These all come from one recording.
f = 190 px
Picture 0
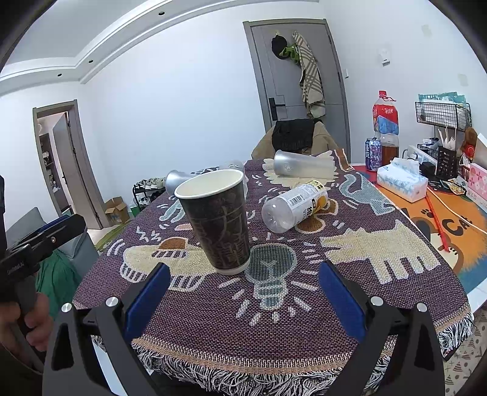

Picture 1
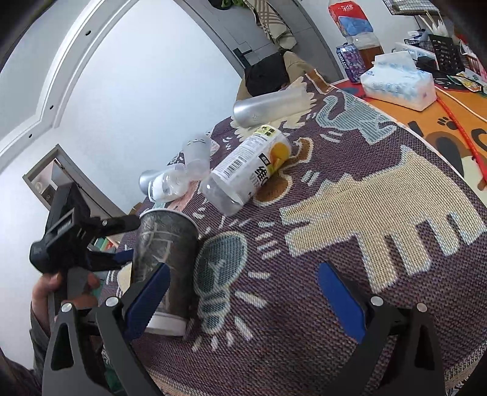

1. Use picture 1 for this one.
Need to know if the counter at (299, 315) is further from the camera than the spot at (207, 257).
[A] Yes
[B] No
[B] No
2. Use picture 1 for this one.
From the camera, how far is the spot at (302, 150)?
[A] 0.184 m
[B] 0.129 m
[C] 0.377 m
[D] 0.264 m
[D] 0.264 m
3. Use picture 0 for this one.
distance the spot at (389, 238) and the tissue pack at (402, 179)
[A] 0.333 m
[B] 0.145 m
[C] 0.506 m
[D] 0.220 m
[D] 0.220 m
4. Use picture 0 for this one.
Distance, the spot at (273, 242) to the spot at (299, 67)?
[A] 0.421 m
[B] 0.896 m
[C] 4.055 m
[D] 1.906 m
[D] 1.906 m
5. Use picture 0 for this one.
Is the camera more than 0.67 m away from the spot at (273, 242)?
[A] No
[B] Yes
[A] No
